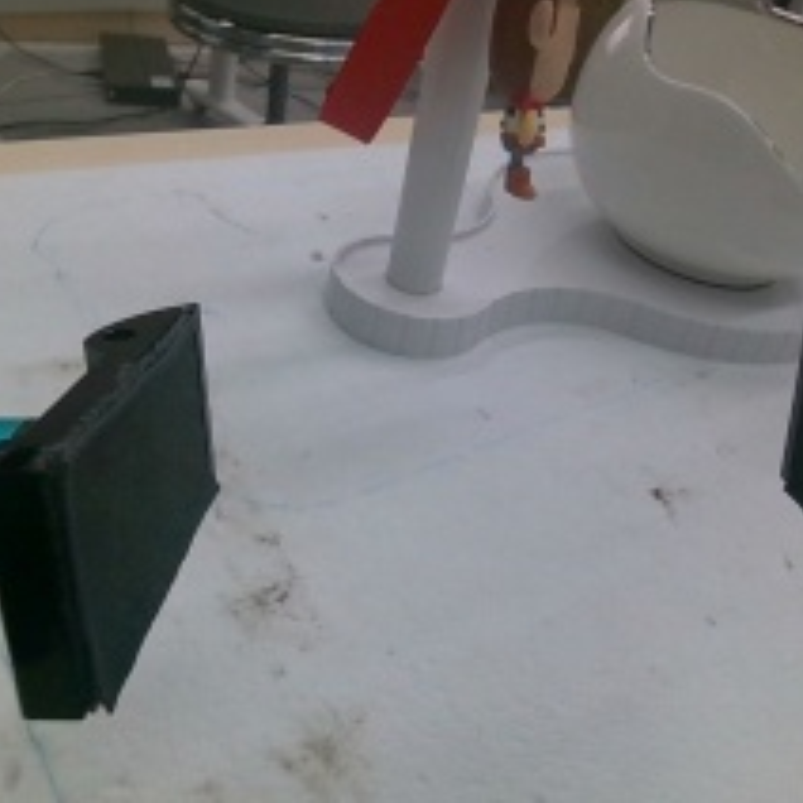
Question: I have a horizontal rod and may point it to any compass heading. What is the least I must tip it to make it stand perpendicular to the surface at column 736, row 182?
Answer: 10°.

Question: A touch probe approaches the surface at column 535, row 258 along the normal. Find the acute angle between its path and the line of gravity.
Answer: 1°.

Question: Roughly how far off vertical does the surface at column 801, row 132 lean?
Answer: 15°.

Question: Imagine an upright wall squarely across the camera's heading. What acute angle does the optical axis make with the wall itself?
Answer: 54°.

